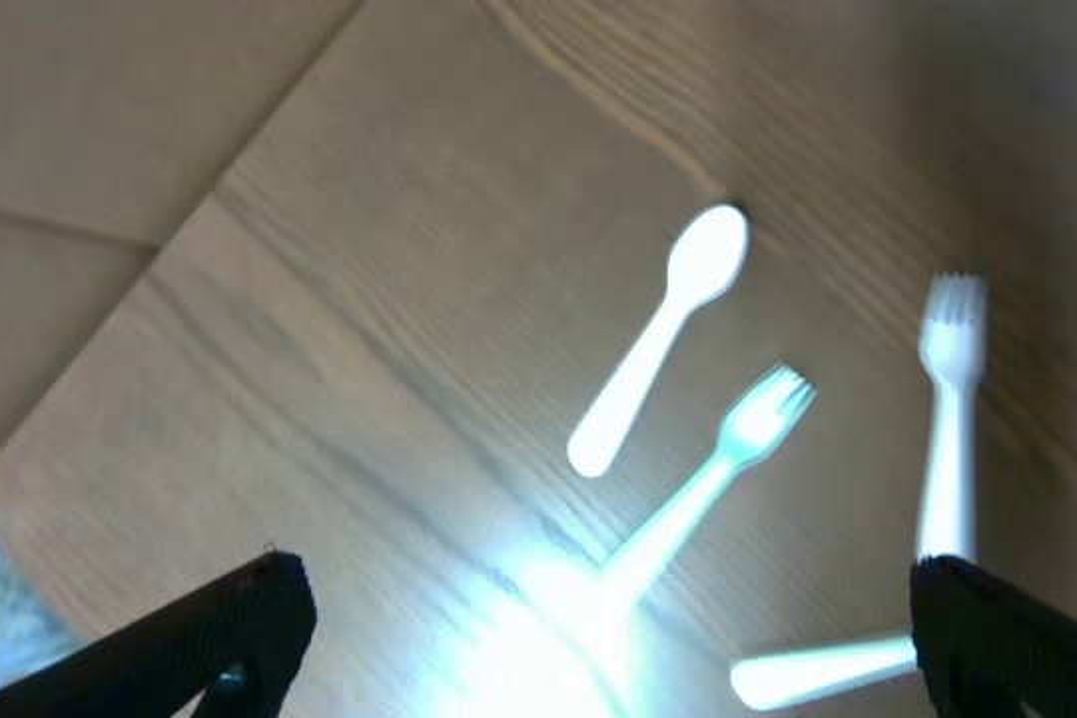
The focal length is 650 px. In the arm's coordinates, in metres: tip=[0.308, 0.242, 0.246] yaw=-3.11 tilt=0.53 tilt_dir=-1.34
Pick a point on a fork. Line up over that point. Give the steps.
Fork: at (760, 419)
Going straight down, the gripper lands at: (656, 453)
Error right in the image: about 0.055 m
Error up in the image: about 0.018 m
Image right, in the arm's axes = (cos(yaw), sin(yaw)) = (cos(-3.11), sin(-3.11)) = (-1.000, -0.032)
Image up, in the arm's axes = (-sin(yaw), cos(yaw)) = (0.032, -1.000)
Move = error right * image right + error up * image up = 0.055 * (-1.000, -0.032) + 0.018 * (0.032, -1.000) = (-0.054, -0.020) m
Target = tip + move = (0.308, 0.242) + (-0.054, -0.020) = (0.254, 0.222) m
Distance to move = sqrt((-0.054)^2 + (-0.020)^2) = 0.058 m
Lined up before the move (within 0.02 m)? 0.058 >= 0.02, so no
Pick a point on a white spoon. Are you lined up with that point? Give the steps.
White spoon: at (707, 256)
Going straight down, the gripper lands at: (656, 453)
Error right in the image: about 0.027 m
Error up in the image: about 0.106 m
Image right, in the arm's axes = (cos(yaw), sin(yaw)) = (cos(-3.11), sin(-3.11)) = (-1.000, -0.032)
Image up, in the arm's axes = (-sin(yaw), cos(yaw)) = (0.032, -1.000)
Move = error right * image right + error up * image up = 0.027 * (-1.000, -0.032) + 0.106 * (0.032, -1.000) = (-0.024, -0.107) m
Target = tip + move = (0.308, 0.242) + (-0.024, -0.107) = (0.284, 0.135) m
Distance to move = sqrt((-0.024)^2 + (-0.107)^2) = 0.110 m
Lined up (within 0.02 m)? 0.110 >= 0.02, so no
